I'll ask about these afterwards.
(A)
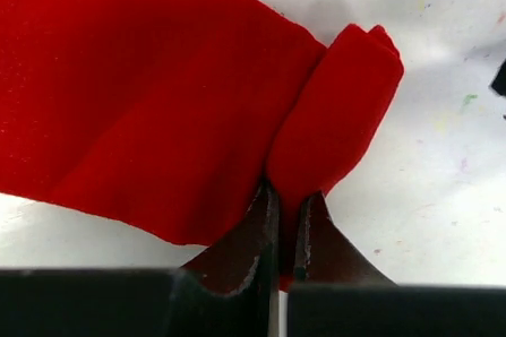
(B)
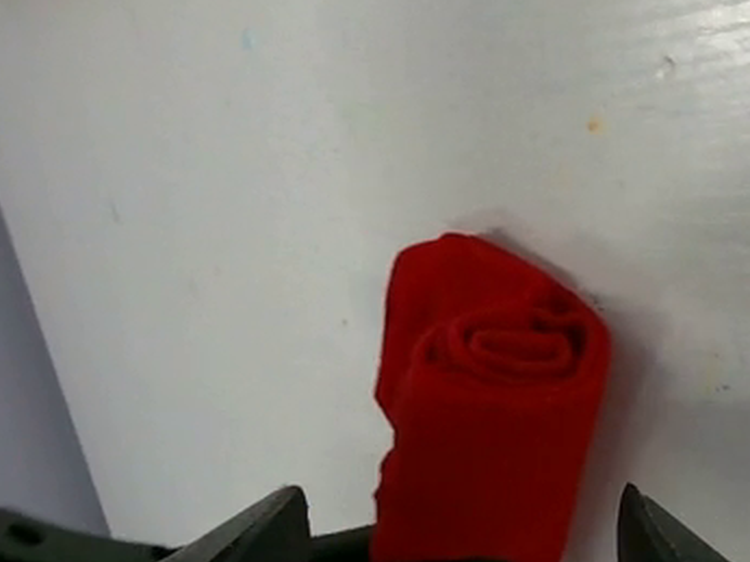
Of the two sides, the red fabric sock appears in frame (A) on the left.
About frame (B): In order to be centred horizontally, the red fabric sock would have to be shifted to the left.
